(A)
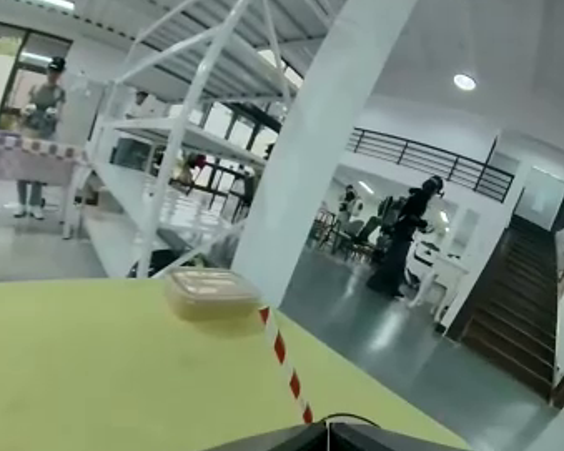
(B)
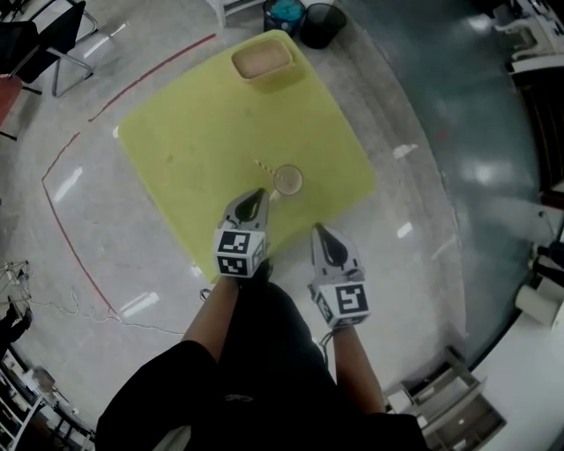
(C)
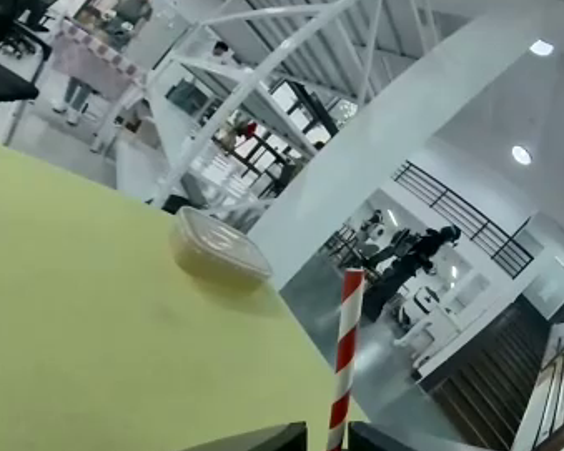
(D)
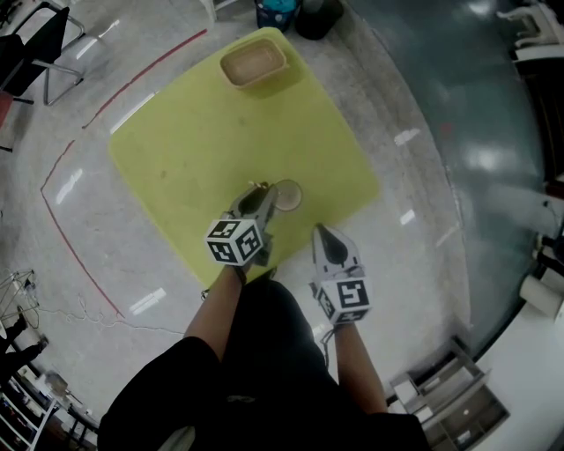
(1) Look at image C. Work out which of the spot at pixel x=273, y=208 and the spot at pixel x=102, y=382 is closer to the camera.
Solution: the spot at pixel x=102, y=382
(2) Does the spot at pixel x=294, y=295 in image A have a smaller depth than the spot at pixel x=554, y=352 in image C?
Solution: yep
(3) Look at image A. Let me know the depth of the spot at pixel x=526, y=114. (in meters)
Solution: 4.23 meters
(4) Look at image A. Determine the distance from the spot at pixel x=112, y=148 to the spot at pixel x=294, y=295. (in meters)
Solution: 4.70 meters
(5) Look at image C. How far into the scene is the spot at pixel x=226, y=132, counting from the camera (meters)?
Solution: 6.11 meters
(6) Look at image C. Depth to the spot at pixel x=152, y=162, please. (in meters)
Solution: 2.27 meters
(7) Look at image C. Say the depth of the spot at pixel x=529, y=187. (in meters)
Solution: 4.66 meters
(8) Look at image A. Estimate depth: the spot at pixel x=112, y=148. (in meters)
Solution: 4.53 meters
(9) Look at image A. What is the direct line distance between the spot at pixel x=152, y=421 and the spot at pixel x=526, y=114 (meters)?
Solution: 7.47 meters
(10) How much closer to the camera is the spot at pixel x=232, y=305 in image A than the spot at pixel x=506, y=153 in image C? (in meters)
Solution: 4.47 meters
